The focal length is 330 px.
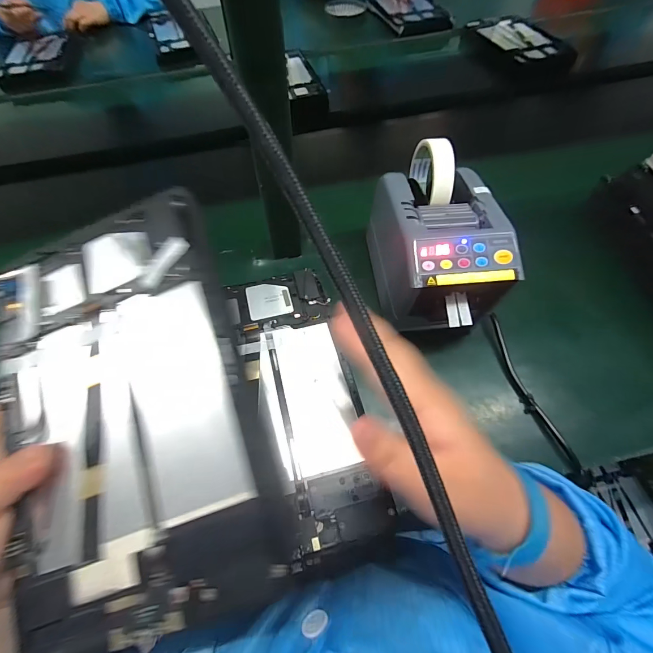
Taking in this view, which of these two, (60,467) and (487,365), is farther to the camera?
(487,365)

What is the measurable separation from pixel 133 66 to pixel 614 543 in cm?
158.6

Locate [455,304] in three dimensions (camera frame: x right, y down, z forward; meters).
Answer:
(0.129, -0.022, 0.338)

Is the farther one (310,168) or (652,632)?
(310,168)

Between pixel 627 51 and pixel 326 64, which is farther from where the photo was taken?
pixel 627 51

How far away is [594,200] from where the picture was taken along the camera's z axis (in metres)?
0.510

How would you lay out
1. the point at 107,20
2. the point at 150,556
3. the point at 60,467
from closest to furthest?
the point at 150,556 → the point at 60,467 → the point at 107,20

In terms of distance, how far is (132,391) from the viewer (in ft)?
0.601

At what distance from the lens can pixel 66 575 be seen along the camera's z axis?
0.526 ft

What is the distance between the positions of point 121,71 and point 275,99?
3.886 ft

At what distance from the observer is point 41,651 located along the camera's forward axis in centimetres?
15.0

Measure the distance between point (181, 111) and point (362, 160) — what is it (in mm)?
722

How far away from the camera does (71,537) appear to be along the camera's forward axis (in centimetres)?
16.6

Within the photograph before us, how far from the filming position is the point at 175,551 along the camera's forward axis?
0.508 feet

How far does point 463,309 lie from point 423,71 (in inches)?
44.58

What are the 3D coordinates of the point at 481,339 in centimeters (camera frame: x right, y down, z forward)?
(19.5, 1.8, 42.3)

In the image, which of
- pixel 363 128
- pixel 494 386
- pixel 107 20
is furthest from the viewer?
pixel 363 128

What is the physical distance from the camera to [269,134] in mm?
332

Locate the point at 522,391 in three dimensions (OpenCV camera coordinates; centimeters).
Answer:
(22.1, 7.4, 38.1)

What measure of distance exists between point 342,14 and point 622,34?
4.020 feet

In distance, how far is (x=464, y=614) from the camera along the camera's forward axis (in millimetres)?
209

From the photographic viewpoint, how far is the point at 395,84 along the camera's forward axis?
3.789 feet

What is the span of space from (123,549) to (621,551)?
0.296m
